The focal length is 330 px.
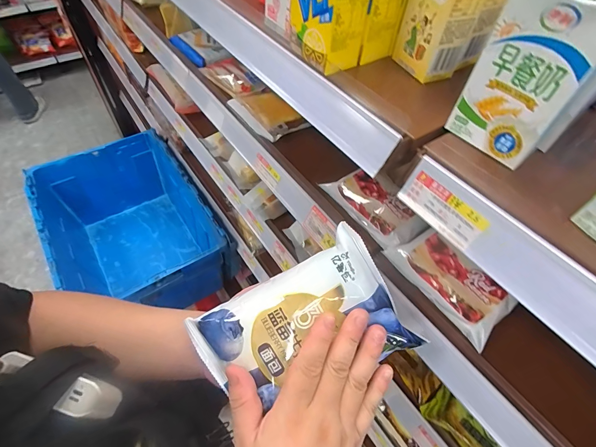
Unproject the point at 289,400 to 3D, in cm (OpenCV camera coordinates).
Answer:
(-0.7, 14.1, 26.1)

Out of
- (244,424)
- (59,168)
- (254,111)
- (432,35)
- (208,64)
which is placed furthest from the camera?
(59,168)

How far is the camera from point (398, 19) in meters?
0.322

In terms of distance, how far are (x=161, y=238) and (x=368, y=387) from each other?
115.5 centimetres

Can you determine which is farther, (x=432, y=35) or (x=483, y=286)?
(x=483, y=286)

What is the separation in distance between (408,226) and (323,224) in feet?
0.365

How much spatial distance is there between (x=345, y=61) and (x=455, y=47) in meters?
0.102

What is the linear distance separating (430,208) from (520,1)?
142 mm

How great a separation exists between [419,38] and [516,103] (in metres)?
0.125

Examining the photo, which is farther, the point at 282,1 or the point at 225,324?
the point at 282,1

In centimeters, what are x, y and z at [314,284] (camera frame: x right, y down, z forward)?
(1.4, 5.3, 28.7)

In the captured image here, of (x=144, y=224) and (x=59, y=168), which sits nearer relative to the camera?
(x=59, y=168)

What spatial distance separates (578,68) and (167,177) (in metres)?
1.335

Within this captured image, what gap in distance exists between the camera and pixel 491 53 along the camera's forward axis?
22.6 centimetres

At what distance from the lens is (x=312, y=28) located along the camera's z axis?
30.7 centimetres

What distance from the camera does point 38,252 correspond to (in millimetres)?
1784

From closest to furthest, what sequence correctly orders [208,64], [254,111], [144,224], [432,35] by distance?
[432,35], [254,111], [208,64], [144,224]

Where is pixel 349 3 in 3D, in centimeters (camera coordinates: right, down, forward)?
(4.3, -18.6, 27.6)

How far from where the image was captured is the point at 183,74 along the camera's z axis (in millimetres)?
657

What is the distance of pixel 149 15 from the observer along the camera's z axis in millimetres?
815

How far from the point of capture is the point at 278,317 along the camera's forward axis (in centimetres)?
28.2

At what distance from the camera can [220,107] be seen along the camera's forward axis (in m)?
0.573

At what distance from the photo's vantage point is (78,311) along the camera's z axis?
354 millimetres
